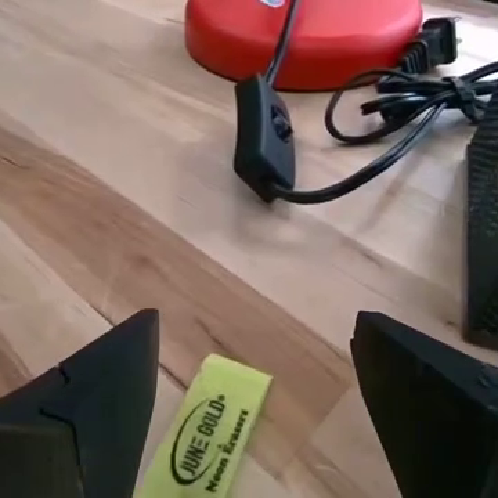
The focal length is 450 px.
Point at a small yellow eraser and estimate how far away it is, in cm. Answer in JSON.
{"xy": [192, 468], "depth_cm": 11.9}
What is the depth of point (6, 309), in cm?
15.5
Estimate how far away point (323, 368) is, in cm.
13.8
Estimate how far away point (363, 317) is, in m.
0.100
